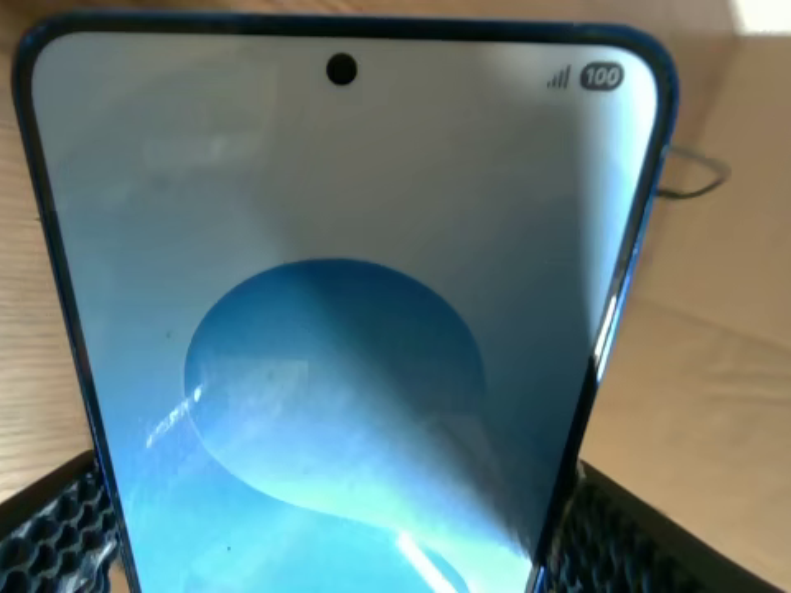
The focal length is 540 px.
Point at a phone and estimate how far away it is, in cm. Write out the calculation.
Position in the image: (345, 190)
Endpoints: (63, 303), (622, 303)
Apparent size = 622 - 63 = 559 px
Physical size ≈ 7.6 cm
Distance from the camera = focal length * physical size / apparent size = 540 * 7.6 / 559 = 7.3 cm
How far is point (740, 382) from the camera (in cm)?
75.0
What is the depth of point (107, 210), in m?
0.069
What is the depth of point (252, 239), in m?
0.070
